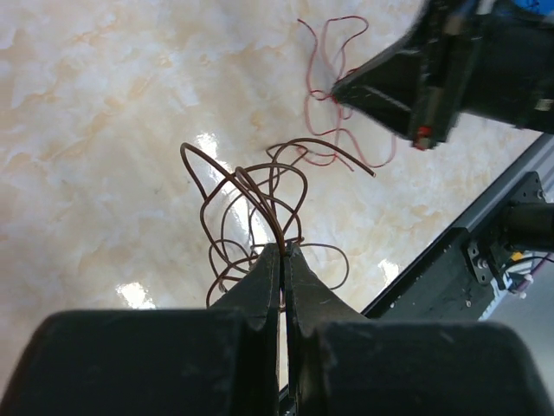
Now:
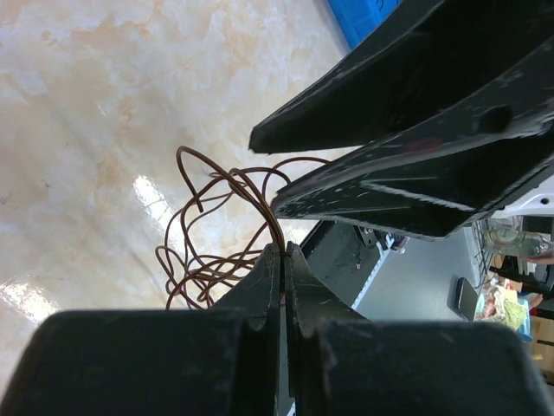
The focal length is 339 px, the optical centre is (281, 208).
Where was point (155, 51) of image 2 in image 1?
[285, 71]
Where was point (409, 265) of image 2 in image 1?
[529, 314]
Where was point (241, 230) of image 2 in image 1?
[348, 246]
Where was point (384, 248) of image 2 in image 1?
[501, 287]
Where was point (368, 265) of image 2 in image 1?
[480, 304]
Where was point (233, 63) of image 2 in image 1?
hidden
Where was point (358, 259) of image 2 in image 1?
[469, 296]
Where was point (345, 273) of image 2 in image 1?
[453, 308]
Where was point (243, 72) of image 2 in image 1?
hidden
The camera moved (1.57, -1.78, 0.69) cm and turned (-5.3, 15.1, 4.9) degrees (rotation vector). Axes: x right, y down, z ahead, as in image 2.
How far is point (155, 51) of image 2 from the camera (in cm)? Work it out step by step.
In image 1: (285, 71)
Lens distortion: small
Without the rotation = (285, 71) rotated by (5.3, -15.1, -4.9) degrees = (178, 31)
Parallax in x = 178 - 155 = 23 px
Pixels from centre = 178 - 281 = -103 px
Depth = (focal length * move right - pixels from centre * move ahead) / parallax = (339 * 1.57 - (-103) * 0.69) / 23 = (532.23 - (-71.07)) / 23 = 603.3 / 23 = 26.2 cm
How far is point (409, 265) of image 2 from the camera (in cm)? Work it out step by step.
In image 1: (529, 314)
Lens distortion: small
Without the rotation = (529, 314) rotated by (5.3, -15.1, -4.9) degrees = (414, 254)
Parallax in y = 254 - 265 = -11 px
Pixels from centre = 254 - 208 = 46 px
Depth = (focal length * move down - pixels from centre * move ahead) / parallax = (339 * (-1.78) - 46 * 0.69) / (-11) = (-603.42 - 31.74) / (-11) = -635.16 / (-11) = 57.7 cm
